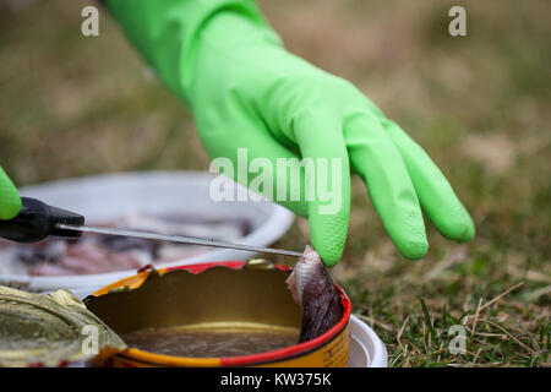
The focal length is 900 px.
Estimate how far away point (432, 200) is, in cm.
38.1
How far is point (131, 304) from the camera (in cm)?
37.6
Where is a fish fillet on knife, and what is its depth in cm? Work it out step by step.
Pixel: (315, 295)
Opposite edges: (306, 246), (321, 333)
Size in pixels = sqrt((321 - 306)^2 + (333 - 246)^2) = 88 px
Physical size: about 3.3 cm
Depth = focal length * physical size / size in pixels = 900 * 3.3 / 88 = 33.8 cm
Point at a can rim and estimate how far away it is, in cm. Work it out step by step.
Pixel: (229, 359)
Opposite edges: (94, 295), (334, 337)
Size in pixels = sqrt((334 - 94)^2 + (337 - 295)^2) = 244 px
Physical size: about 8.4 cm
Depth = focal length * physical size / size in pixels = 900 * 8.4 / 244 = 31.0 cm
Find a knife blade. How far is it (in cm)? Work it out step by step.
Pixel: (175, 238)
Opposite edges: (55, 226), (300, 255)
Size in pixels = sqrt((300 - 55)^2 + (255 - 226)^2) = 247 px
Physical size: about 9.9 cm
Depth = focal length * physical size / size in pixels = 900 * 9.9 / 247 = 36.1 cm
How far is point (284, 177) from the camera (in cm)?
39.5
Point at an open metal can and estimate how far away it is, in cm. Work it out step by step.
Pixel: (217, 311)
Opposite edges: (85, 299), (347, 328)
Size in pixels = sqrt((347 - 85)^2 + (328 - 299)^2) = 264 px
Physical size: about 11.2 cm
Depth = focal length * physical size / size in pixels = 900 * 11.2 / 264 = 38.2 cm
